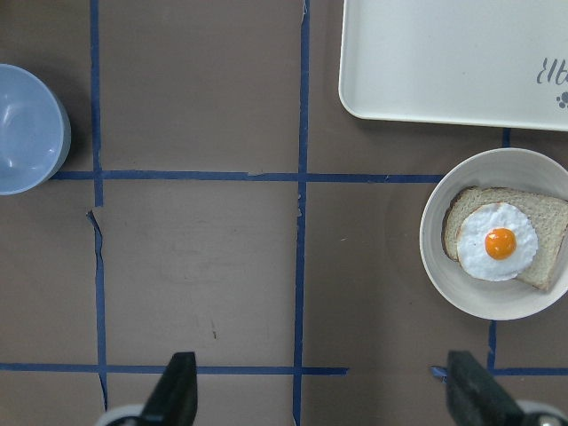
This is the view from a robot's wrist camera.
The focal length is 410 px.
Tell me how the hand must move, in its own frame, to be at the bread.
29.0 cm right / 2.6 cm up / 31.9 cm forward
